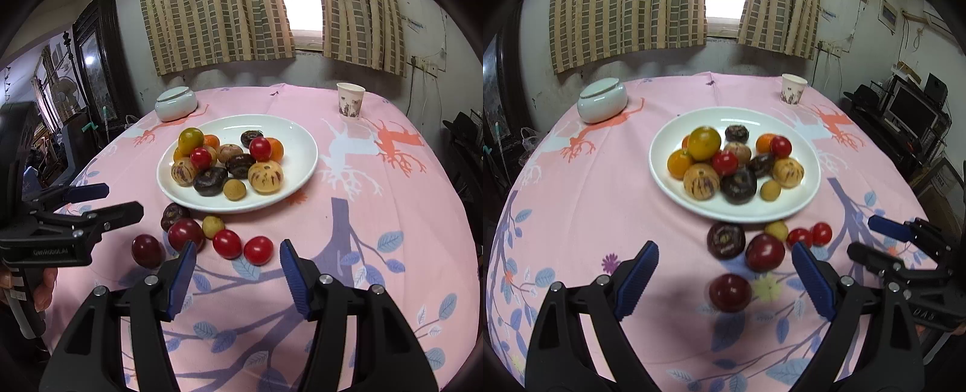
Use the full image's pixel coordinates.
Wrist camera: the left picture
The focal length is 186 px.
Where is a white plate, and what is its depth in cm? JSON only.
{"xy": [299, 142], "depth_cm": 29.6}
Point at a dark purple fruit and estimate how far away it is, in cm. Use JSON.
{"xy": [174, 214], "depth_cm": 22.8}
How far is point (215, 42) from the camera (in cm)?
74.3
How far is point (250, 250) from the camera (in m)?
0.177
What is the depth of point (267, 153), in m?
0.228
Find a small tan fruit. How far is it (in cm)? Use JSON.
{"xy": [213, 226], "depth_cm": 20.3}
